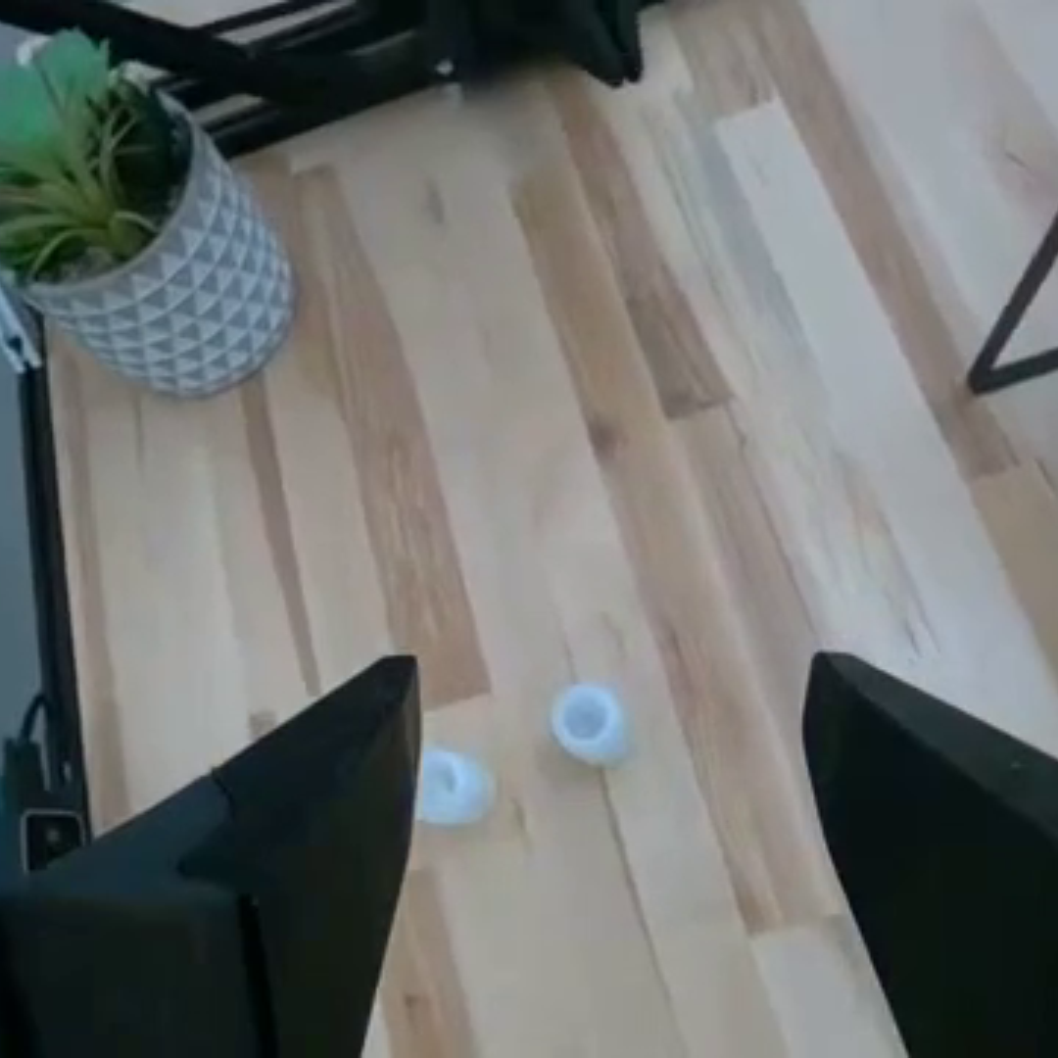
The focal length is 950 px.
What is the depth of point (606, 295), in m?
0.56
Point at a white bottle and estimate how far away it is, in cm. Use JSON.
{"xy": [586, 715], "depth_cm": 44.5}
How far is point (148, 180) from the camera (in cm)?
48.3
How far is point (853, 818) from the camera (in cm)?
9.3
